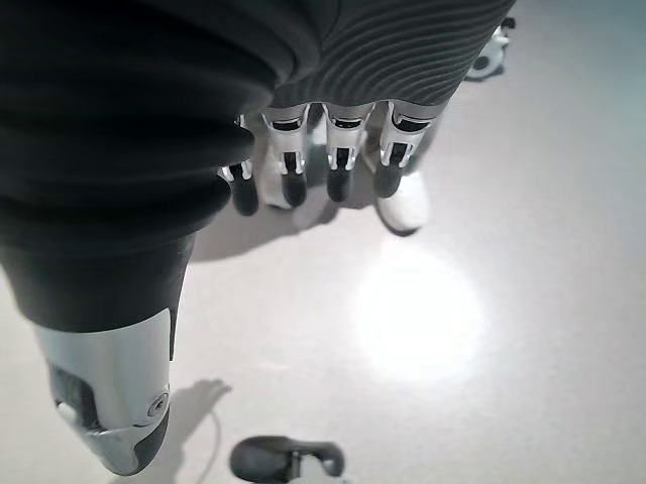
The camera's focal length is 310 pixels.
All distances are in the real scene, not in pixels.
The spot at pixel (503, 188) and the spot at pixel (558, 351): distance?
around 0.34m
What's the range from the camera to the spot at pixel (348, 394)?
around 0.57m
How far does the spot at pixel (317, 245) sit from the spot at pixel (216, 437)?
around 0.41m
